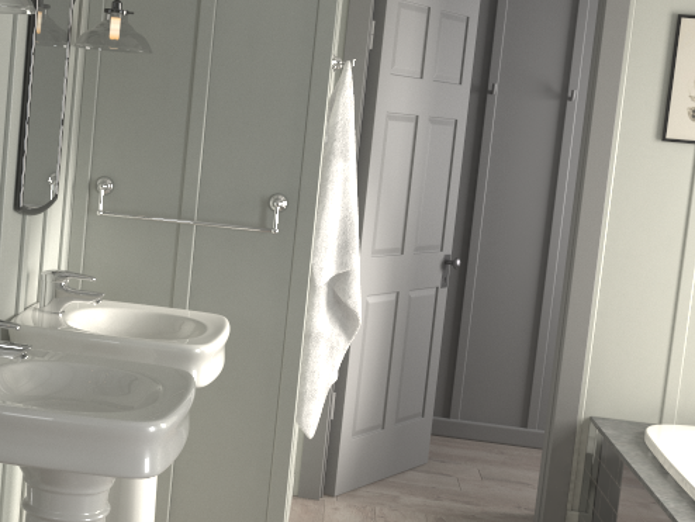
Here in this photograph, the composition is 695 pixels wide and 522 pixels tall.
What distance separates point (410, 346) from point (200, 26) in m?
2.10

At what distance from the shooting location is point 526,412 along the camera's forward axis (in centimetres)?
630

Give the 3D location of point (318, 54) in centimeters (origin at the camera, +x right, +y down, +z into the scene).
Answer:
(-9, -63, 380)

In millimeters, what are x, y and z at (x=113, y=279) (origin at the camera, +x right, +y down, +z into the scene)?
(-734, 59, 3876)

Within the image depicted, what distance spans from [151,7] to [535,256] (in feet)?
9.66

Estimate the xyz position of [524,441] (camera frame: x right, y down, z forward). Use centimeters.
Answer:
(83, 86, 629)

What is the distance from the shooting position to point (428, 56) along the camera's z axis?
5186 mm

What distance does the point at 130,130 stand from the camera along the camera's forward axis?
382 centimetres

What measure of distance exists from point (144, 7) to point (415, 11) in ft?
5.08

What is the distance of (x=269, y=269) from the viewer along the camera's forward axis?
12.7 feet

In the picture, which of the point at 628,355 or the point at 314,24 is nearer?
the point at 314,24

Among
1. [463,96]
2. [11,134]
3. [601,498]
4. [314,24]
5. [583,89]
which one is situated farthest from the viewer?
[583,89]

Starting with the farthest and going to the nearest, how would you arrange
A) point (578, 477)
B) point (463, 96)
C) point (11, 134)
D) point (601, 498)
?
point (463, 96) > point (578, 477) > point (601, 498) > point (11, 134)

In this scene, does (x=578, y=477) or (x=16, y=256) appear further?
(x=578, y=477)

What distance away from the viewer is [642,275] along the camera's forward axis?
4907 mm

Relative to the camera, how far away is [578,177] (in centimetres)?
490

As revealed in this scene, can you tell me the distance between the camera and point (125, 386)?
274 centimetres

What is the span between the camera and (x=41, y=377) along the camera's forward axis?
2.72m

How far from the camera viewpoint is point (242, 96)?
3813 millimetres

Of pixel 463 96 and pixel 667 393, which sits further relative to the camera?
pixel 463 96

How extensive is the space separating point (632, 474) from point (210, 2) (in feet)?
6.67

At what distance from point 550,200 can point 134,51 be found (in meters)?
3.01

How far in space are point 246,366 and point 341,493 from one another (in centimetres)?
135
